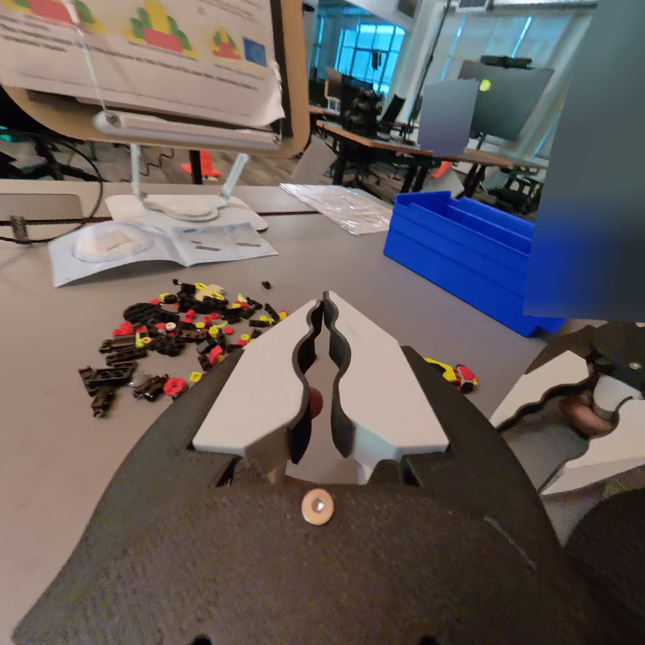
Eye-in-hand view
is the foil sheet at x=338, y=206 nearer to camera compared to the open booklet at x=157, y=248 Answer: no
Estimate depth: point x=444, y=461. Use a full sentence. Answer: The picture puts point x=444, y=461 at a depth of 62 mm.
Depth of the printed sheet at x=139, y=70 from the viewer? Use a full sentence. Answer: The distance from the camera to the printed sheet at x=139, y=70 is 284 mm.
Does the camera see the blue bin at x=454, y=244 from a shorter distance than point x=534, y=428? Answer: no
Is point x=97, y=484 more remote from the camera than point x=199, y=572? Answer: yes
